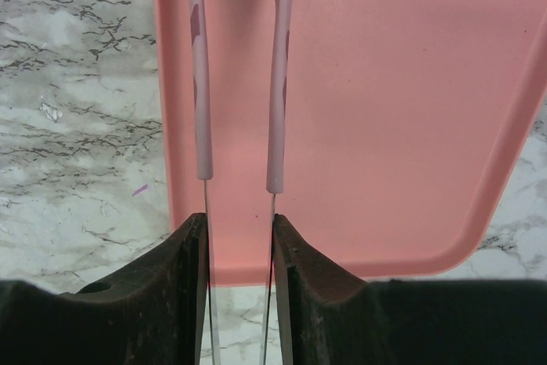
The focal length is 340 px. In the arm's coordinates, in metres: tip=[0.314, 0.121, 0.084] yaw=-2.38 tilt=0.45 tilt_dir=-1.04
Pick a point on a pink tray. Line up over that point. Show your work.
Pink tray: at (424, 62)
Spot straight below the gripper: (232, 161)
Gap right in the picture ≈ 0.112 m
Gap up in the picture ≈ 0.056 m
Picture right, in the arm's axes = (cos(yaw), sin(yaw)) = (cos(-2.38), sin(-2.38)) = (-0.724, -0.690)
Picture up, in the arm's axes = (-sin(yaw), cos(yaw)) = (0.690, -0.724)
Move = gap right × picture right + gap up × picture up = 0.112 × (-0.724, -0.690) + 0.056 × (0.690, -0.724) = (-0.042, -0.118) m
New position = tip + move = (0.314, 0.121) + (-0.042, -0.118) = (0.272, 0.003) m
Length of the move = √((-0.042)² + (-0.118)²) = 0.125 m
Lined up to begin with (within 0.02 m)? 0.125 ≥ 0.02, so no
